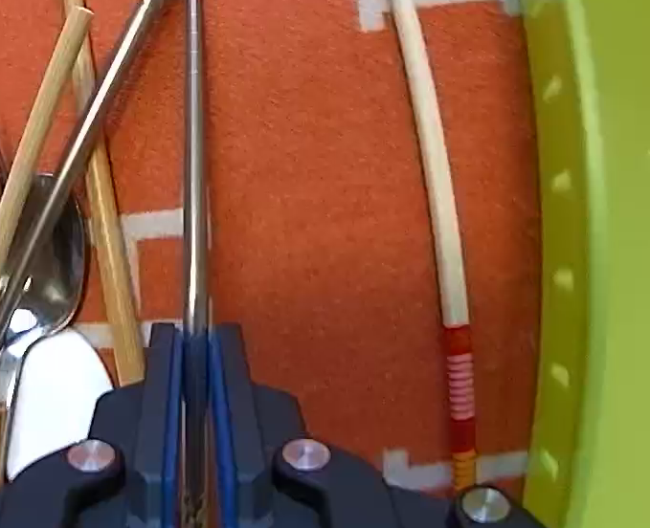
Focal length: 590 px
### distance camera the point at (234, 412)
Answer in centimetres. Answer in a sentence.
Relative to the camera, the point at (234, 412) sits at a depth of 9.1 cm.

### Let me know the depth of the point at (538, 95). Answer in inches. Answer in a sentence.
The depth of the point at (538, 95) is 5.1 in.

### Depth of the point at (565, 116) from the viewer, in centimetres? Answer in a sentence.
The point at (565, 116) appears at a camera distance of 10.8 cm.

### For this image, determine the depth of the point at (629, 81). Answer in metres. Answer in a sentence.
Seen from the camera, the point at (629, 81) lies at a depth of 0.134 m.

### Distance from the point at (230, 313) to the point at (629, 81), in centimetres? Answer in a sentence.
The distance of the point at (629, 81) from the point at (230, 313) is about 12.0 cm.

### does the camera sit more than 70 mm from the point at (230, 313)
yep

